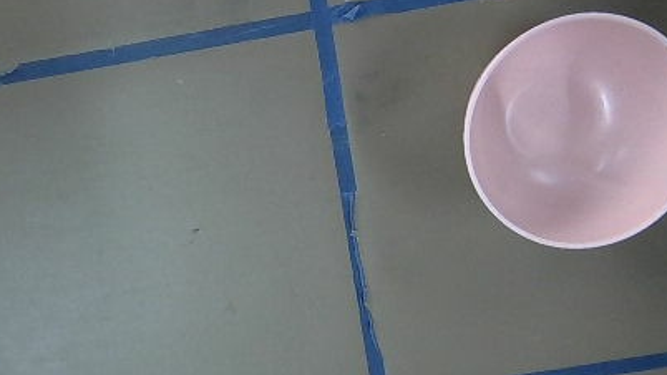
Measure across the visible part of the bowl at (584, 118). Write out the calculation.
Actual span ≈ 11.8 cm
Edges: (534, 29), (636, 232)
Apparent span = √((636 - 534)² + (232 - 29)²) = 227 px
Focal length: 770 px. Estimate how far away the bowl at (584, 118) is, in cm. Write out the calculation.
Distance from the camera = focal length · actual span / apparent span = 770 · 11.8 / 227 = 40.0 cm
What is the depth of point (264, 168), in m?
0.446
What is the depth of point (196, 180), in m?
0.448
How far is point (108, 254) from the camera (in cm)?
45.8
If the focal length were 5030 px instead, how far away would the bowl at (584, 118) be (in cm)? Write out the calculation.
Distance from the camera = focal length · actual span / apparent span = 5030 · 11.8 / 227 = 261.5 cm
